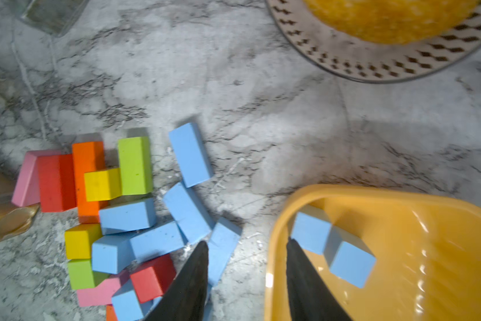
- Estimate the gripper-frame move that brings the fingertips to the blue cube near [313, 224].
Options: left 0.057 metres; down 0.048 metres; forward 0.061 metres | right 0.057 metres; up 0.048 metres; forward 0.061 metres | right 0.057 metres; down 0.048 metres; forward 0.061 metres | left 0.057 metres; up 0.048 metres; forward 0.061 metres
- right 0.057 metres; down 0.048 metres; forward 0.061 metres
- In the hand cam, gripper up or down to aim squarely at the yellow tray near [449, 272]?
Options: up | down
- down
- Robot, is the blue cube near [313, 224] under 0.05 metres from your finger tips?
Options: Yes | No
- No
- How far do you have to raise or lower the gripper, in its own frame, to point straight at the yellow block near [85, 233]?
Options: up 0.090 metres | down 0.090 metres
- down 0.090 metres
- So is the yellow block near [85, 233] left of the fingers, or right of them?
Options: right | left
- left
